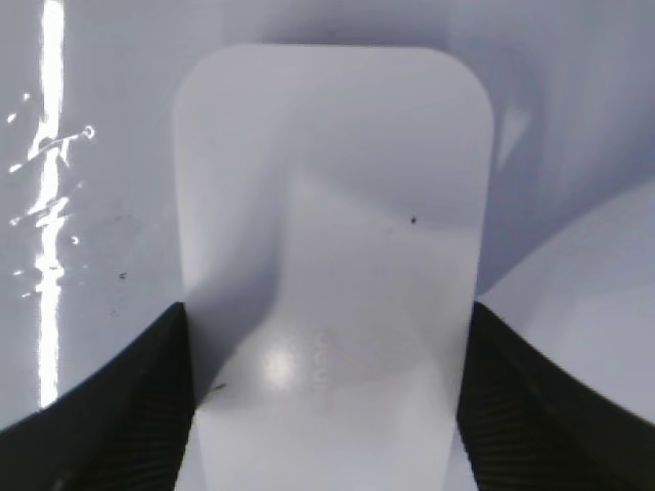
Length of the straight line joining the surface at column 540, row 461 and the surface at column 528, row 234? Best guess: 0.071 m.
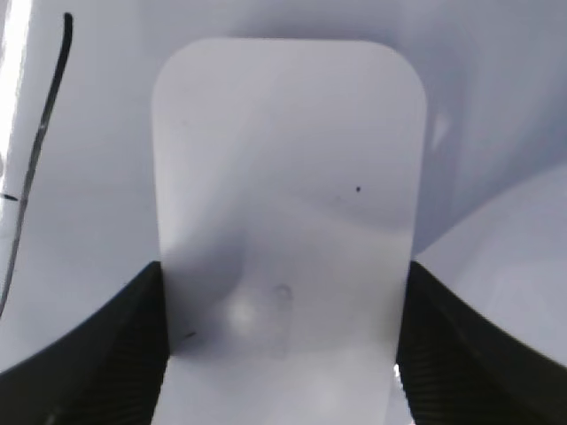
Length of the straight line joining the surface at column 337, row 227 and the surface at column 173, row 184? Best guess: 0.040 m.
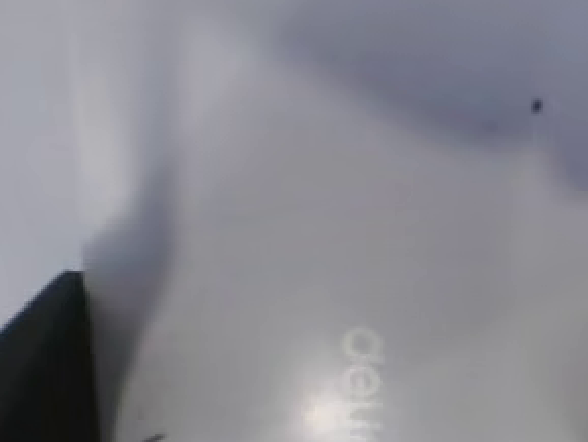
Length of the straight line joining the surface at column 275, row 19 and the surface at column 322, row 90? Best guess: 0.009 m.
